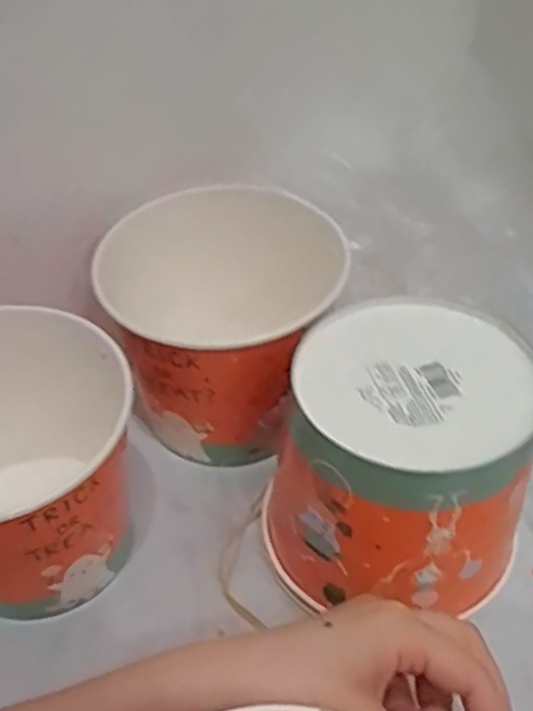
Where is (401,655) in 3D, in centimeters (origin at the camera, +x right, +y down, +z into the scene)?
(5.9, 13.0, 31.2)

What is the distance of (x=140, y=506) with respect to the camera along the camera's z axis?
1.679 ft

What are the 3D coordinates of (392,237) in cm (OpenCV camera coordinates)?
(8.7, -7.8, 56.1)

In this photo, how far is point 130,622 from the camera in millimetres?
460

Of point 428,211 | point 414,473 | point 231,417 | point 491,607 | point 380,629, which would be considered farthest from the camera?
point 428,211

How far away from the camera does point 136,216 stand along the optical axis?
0.541 m

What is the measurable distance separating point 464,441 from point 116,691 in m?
0.210

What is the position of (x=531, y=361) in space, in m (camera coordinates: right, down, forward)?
(0.141, 0.006, 0.421)

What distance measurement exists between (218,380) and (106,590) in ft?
0.514

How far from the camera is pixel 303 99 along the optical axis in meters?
0.673

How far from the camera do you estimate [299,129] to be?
66.7 centimetres

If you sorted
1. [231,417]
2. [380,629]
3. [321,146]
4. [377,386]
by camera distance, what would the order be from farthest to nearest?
[321,146], [231,417], [377,386], [380,629]

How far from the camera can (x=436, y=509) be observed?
1.231 feet

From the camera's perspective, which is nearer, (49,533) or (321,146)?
(49,533)

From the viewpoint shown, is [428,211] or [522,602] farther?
[428,211]

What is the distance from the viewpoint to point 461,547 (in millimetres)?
398

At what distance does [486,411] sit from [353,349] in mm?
82

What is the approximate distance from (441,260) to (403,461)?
0.225 m

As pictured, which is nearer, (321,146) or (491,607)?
(491,607)

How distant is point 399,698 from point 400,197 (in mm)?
346

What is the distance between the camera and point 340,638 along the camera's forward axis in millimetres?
315

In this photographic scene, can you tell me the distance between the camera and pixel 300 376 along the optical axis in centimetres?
41.3

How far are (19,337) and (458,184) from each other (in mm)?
315
